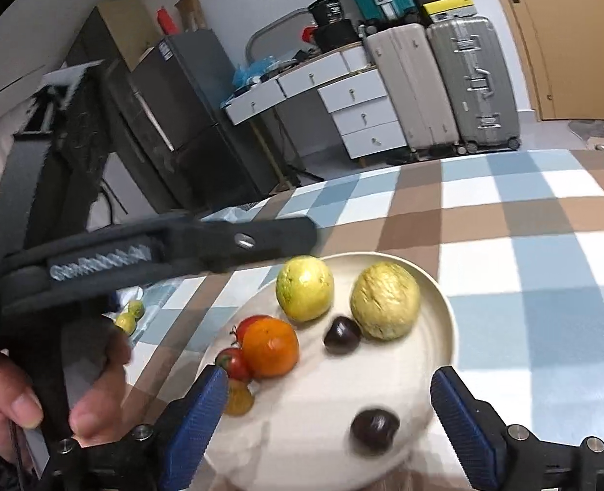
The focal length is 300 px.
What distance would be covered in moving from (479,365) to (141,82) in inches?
97.23

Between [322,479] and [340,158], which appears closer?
[322,479]

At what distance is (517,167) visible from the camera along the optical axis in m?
0.29

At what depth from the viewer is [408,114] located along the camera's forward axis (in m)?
1.41

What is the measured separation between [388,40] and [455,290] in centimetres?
148.1

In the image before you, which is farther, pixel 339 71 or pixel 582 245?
pixel 339 71

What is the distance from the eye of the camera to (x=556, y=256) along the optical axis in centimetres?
17.2

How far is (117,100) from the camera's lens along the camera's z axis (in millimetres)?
2040

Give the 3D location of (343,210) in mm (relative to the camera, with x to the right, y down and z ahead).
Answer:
(53, -47, 389)

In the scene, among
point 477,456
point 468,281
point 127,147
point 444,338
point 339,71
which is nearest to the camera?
point 477,456

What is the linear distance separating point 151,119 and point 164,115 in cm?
28.6

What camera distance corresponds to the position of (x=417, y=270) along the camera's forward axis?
194 millimetres

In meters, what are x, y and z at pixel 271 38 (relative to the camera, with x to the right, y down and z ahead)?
(-0.248, -1.476, 1.755)

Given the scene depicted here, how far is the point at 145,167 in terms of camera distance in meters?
2.45

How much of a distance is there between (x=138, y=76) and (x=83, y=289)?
7.915 feet

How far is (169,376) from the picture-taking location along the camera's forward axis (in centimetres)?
28.0

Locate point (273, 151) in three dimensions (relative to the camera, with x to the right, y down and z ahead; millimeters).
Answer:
(-215, -700, 2152)

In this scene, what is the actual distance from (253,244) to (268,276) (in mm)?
231

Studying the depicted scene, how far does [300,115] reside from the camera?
2093 mm

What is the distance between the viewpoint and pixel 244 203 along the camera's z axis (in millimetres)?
2216

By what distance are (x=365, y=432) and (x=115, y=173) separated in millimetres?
3311

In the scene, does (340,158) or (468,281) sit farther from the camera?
(340,158)

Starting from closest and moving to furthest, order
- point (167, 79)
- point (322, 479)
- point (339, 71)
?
point (322, 479) < point (339, 71) < point (167, 79)
